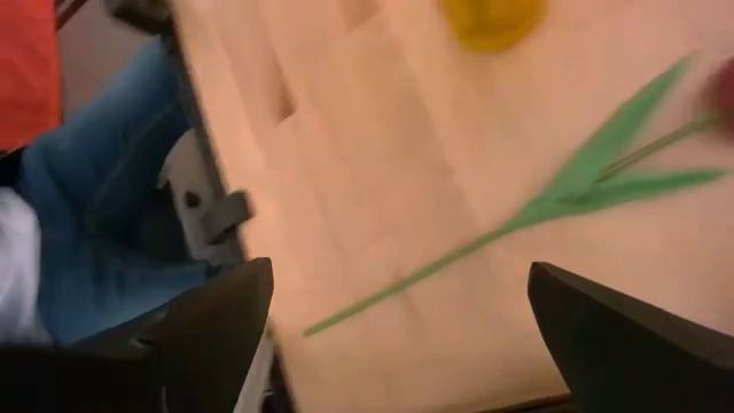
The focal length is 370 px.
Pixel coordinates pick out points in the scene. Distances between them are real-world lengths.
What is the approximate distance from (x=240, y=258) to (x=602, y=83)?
0.937 feet

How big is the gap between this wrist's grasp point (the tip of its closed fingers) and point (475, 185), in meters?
0.142

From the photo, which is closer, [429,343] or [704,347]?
[704,347]

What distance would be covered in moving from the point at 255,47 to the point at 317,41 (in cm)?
6.2

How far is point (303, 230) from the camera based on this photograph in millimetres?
287

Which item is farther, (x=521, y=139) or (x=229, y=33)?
(x=229, y=33)

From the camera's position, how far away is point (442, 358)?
24.1 cm

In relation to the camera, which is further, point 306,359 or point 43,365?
point 306,359

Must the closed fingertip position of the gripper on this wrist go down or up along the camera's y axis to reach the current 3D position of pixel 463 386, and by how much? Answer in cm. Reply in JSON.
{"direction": "down", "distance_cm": 9.5}

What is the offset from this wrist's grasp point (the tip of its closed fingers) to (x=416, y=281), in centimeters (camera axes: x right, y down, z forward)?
(2.2, 3.1, 14.0)

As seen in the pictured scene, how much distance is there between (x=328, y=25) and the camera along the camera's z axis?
0.282m

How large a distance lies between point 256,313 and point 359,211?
0.586 feet

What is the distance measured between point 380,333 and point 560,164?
160 mm

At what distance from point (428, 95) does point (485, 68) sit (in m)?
0.039

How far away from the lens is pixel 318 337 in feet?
0.917

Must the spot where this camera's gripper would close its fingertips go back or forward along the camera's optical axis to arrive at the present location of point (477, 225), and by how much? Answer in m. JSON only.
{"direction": "forward", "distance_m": 0.124}

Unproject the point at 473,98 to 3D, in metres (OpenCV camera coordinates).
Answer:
(0.067, -0.070, 0.236)

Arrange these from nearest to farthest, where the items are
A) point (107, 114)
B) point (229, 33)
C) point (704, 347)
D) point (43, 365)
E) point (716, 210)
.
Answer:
point (43, 365)
point (704, 347)
point (716, 210)
point (229, 33)
point (107, 114)

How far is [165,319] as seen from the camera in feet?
0.215

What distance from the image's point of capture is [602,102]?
20.6cm

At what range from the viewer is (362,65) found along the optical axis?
269 mm

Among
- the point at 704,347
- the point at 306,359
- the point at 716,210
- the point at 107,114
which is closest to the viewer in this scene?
the point at 704,347

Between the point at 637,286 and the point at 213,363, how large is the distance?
8.50 inches

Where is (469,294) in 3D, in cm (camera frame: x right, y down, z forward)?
(6.4, 5.5, 23.5)

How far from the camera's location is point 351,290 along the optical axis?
269 millimetres

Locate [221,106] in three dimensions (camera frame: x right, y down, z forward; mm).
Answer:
(-129, -90, 324)

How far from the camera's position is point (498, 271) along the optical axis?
228mm
